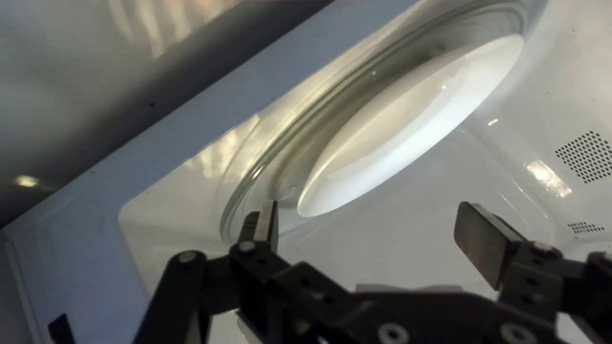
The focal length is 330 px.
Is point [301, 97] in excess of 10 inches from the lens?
Nope.
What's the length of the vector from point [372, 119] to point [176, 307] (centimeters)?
~15.4 centimeters.
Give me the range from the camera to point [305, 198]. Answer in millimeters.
~222 millimeters.
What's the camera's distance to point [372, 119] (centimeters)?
~20.1 centimeters.
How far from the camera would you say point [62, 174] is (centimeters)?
~17.4 centimeters.
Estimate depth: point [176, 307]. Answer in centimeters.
~8.5 centimeters.
